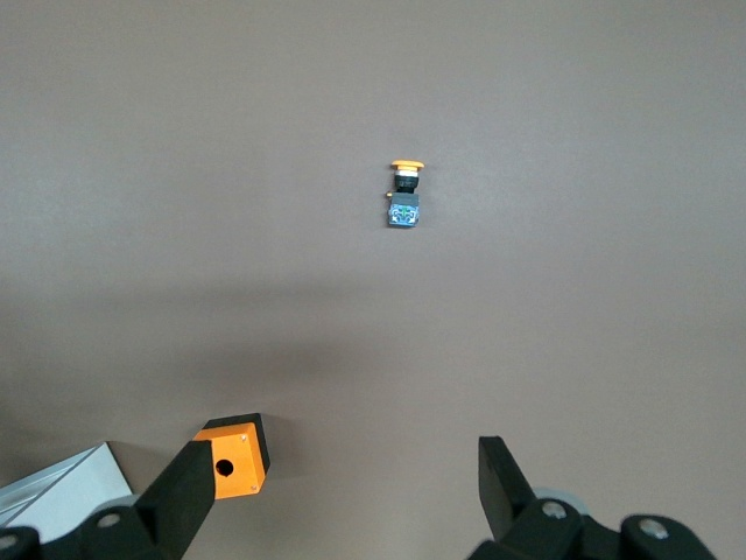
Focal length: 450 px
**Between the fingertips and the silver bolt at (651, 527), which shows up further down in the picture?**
the silver bolt at (651, 527)

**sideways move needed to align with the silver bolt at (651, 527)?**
68 mm right

